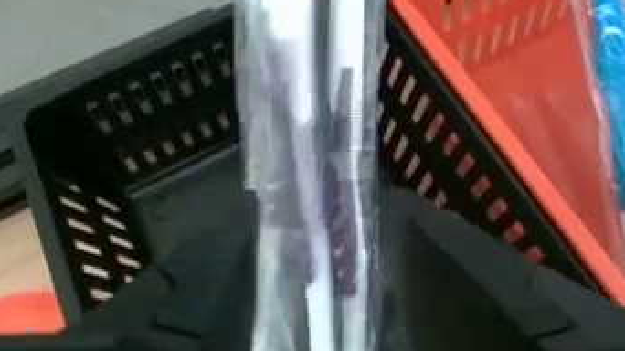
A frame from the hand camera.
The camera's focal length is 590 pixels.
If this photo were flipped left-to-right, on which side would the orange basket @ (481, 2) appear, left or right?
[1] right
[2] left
[2] left
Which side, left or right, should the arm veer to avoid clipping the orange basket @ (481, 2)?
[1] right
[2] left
[2] left
